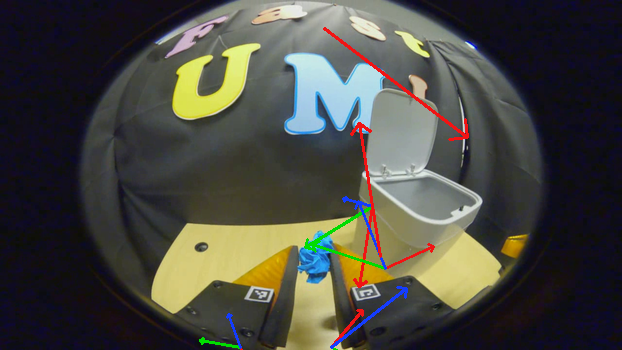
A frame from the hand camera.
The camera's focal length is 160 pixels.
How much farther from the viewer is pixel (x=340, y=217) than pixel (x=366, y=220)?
30.8 centimeters

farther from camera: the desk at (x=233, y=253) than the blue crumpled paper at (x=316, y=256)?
yes

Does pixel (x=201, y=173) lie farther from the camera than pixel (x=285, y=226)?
no

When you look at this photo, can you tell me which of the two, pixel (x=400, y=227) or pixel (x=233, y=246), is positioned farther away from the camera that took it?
pixel (x=233, y=246)

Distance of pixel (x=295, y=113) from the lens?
42.9 centimeters

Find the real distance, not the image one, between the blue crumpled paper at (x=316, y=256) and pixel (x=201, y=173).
50.2 centimeters

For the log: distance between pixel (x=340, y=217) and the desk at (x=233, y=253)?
42.6 centimeters

